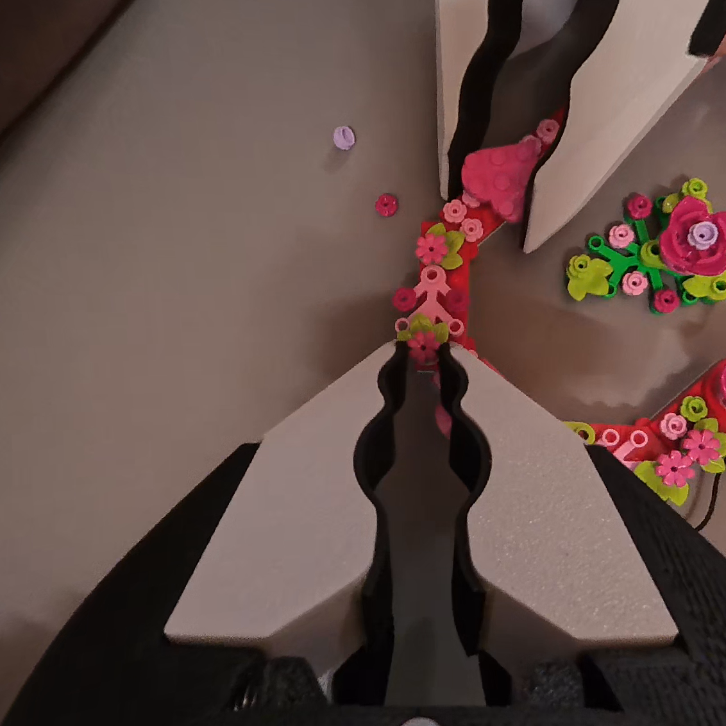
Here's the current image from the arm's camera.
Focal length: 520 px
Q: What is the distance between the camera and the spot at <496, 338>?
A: 16.8 centimeters.
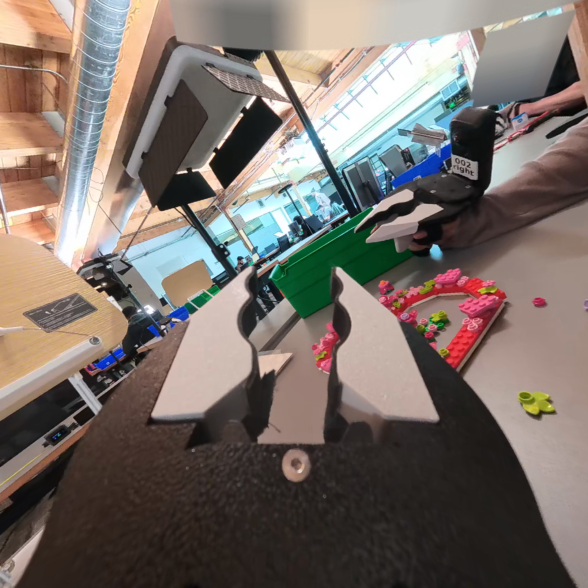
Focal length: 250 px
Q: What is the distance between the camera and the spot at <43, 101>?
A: 261.2 centimeters.
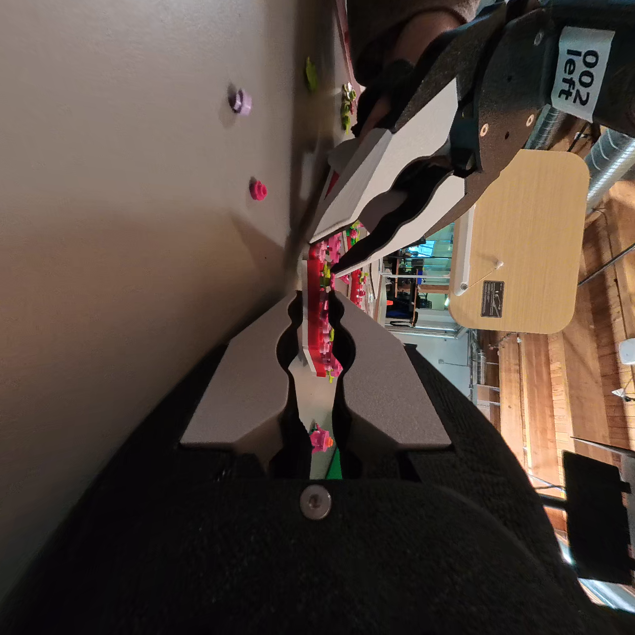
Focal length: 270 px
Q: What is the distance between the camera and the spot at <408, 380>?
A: 8.1 centimeters.
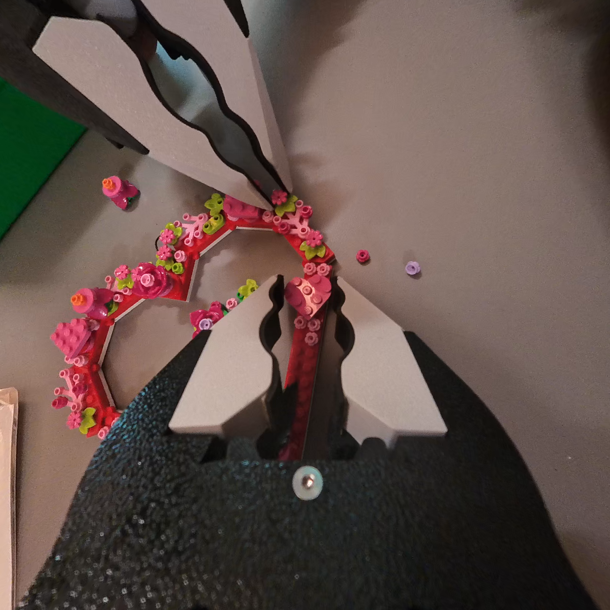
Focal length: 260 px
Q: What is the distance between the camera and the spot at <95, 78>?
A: 9.5 centimeters.
